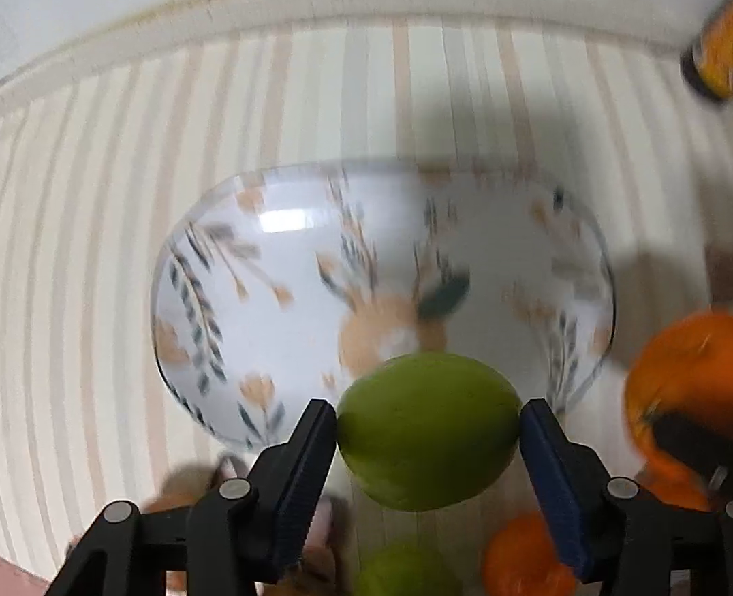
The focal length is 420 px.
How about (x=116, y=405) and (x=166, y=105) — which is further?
(x=166, y=105)

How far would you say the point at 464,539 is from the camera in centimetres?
23.1

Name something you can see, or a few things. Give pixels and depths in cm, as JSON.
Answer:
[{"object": "striped tablecloth", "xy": [82, 258], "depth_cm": 27.6}, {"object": "green fruit", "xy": [428, 430], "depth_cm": 10.4}]

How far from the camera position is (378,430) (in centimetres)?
10.8

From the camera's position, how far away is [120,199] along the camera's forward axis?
281mm

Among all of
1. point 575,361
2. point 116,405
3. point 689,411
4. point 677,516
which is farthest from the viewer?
point 116,405

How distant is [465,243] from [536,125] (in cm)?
11.4

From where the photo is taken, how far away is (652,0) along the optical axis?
0.767 feet

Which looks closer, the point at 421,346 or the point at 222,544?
the point at 222,544

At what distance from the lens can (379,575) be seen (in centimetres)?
19.4

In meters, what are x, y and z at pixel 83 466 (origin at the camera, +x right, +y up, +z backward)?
(-0.226, -0.127, -0.252)

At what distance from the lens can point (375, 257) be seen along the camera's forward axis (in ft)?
0.821

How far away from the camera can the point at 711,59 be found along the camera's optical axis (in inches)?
9.49

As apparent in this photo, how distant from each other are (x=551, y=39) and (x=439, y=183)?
191 mm

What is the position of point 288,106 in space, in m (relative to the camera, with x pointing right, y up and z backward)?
(-0.061, 0.140, -0.283)

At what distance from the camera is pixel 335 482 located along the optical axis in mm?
243

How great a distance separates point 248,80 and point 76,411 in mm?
287

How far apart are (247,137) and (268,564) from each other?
282 millimetres
